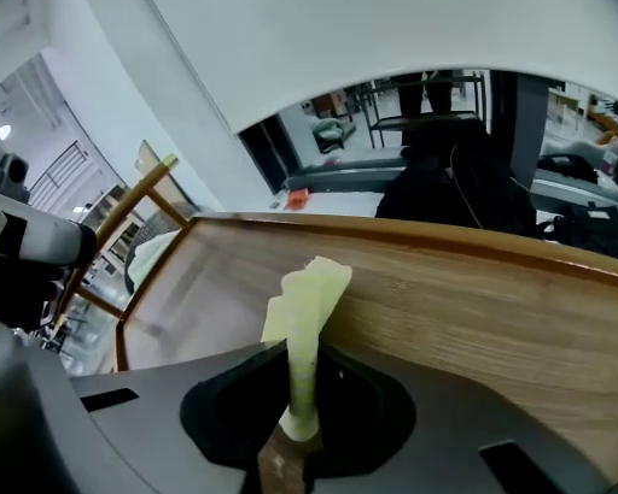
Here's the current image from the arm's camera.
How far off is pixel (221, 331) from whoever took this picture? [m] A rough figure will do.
Somewhere near 0.14 m.
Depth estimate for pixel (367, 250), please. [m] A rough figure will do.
0.13 m from the camera.
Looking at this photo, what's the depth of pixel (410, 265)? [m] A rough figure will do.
Approximately 0.11 m.
